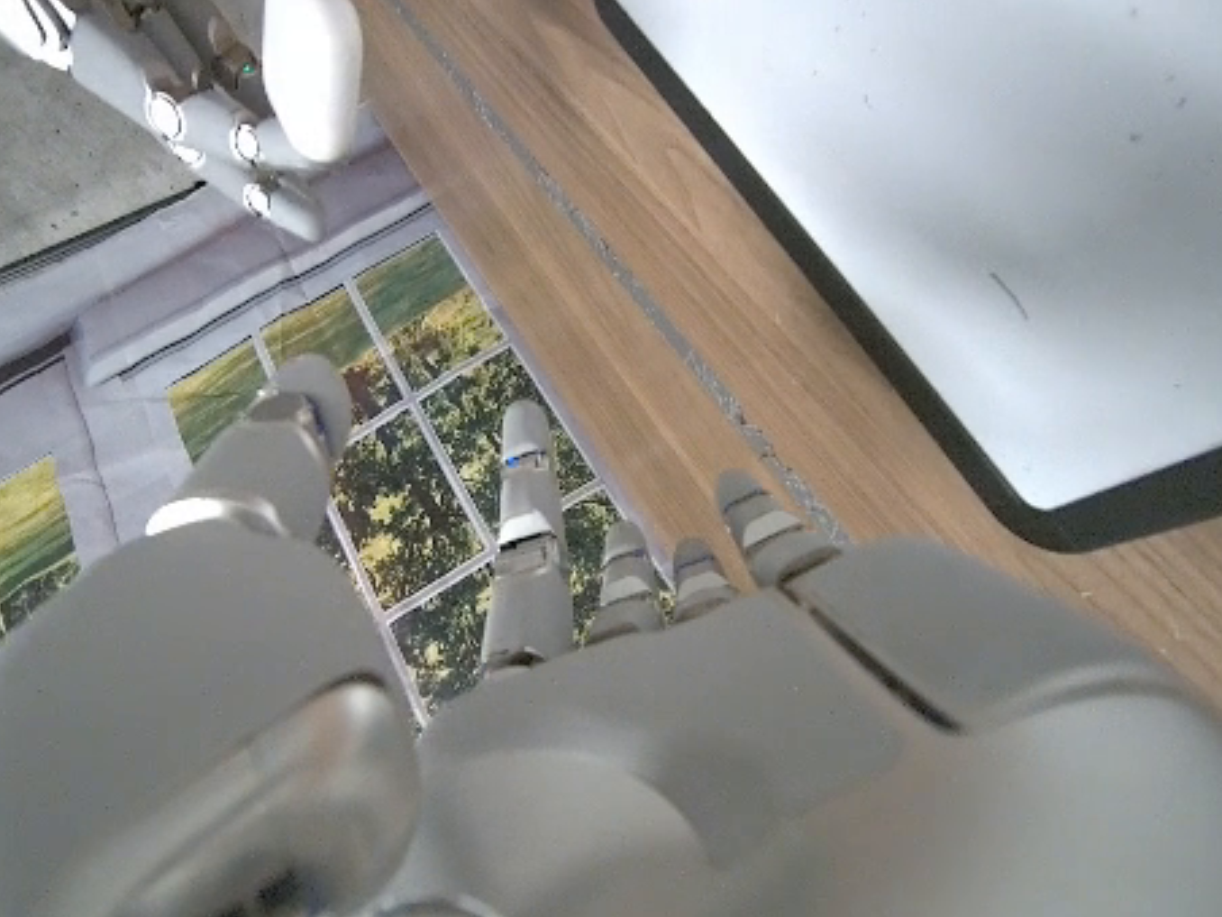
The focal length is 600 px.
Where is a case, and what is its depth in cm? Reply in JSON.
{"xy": [312, 63], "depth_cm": 18.9}
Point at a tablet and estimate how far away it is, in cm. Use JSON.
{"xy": [1088, 212], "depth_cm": 13.6}
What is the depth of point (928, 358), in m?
0.193
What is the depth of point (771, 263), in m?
0.252
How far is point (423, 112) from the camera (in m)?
0.614
